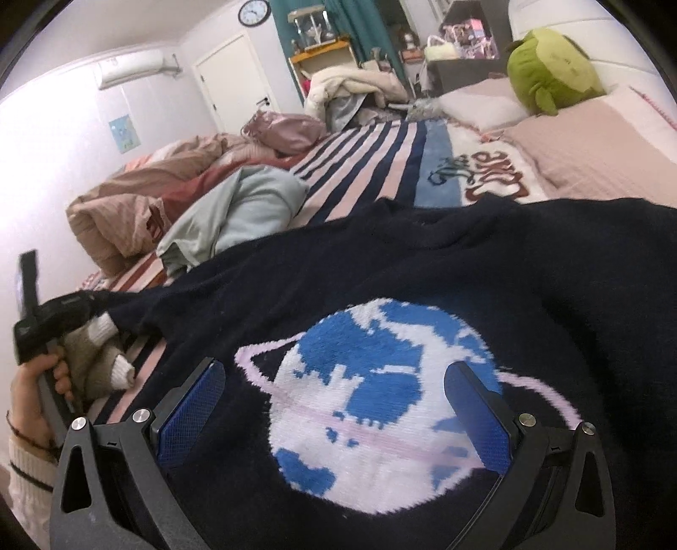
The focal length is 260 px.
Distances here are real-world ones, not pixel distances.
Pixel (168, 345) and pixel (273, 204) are 24.6 centimetres apart.
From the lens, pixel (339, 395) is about 15.3 centimetres away.
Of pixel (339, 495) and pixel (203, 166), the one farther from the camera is pixel (203, 166).
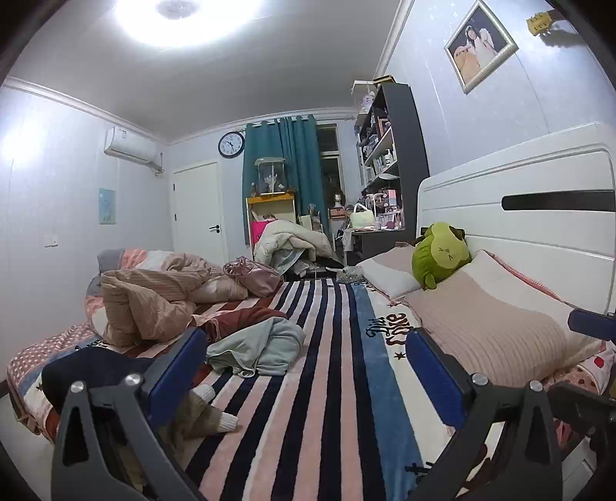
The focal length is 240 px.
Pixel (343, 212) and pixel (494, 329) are 285.9 centimetres apart.
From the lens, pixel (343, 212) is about 314.6 centimetres away.
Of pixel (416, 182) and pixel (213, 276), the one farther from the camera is pixel (416, 182).
